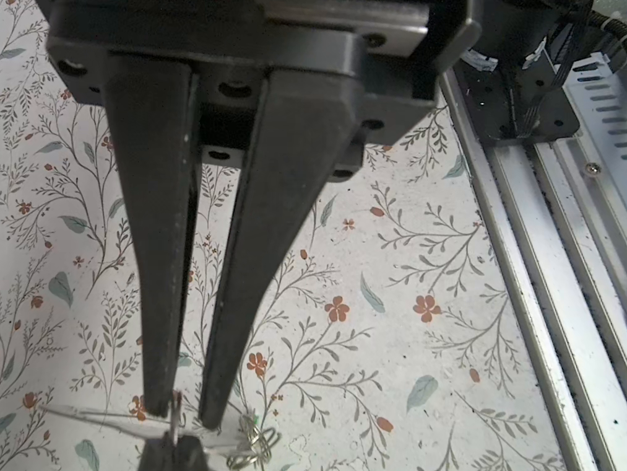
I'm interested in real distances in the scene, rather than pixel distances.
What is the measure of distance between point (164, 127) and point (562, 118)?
41.1cm

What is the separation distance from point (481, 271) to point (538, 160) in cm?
10.6

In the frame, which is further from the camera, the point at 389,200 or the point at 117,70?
the point at 389,200

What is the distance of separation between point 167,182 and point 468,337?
0.308 meters

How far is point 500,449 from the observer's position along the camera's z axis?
0.327 m

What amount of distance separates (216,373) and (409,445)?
25.7 cm

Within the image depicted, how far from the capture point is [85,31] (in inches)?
3.16

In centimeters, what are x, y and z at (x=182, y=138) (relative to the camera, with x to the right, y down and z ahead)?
(-2.8, -2.0, 8.6)

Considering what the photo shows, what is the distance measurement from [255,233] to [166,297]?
0.082 ft

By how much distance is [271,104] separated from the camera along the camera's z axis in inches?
3.49

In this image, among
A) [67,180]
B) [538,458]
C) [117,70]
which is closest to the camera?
[117,70]

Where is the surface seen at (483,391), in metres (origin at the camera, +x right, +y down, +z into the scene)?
(0.106, 0.098, 0.340)

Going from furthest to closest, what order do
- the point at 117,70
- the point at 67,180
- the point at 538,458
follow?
the point at 67,180 > the point at 538,458 > the point at 117,70

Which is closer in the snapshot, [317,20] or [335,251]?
[317,20]

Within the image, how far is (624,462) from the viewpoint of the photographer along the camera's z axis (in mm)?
334

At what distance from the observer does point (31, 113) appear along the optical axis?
0.394 metres

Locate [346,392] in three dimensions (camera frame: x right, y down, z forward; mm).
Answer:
(18, 105, 327)

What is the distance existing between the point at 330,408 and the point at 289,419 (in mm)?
30

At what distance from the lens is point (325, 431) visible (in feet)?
1.032

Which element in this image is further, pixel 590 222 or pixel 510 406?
pixel 590 222

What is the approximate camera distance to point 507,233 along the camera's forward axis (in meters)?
0.387

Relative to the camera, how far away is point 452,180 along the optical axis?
40.4cm

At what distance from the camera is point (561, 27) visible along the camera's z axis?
43.1cm
